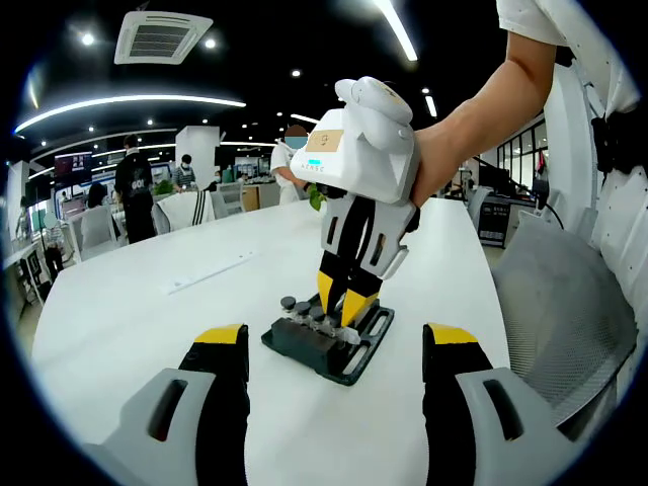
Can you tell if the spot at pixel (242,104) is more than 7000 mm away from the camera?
No.
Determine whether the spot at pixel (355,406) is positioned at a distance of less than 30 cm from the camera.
Yes.
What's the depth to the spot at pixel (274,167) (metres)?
1.583 m.
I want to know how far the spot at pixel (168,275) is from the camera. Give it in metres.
0.418 m.
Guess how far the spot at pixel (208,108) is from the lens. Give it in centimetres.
380.5 cm.
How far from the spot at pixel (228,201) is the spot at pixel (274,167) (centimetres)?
171.2 cm.
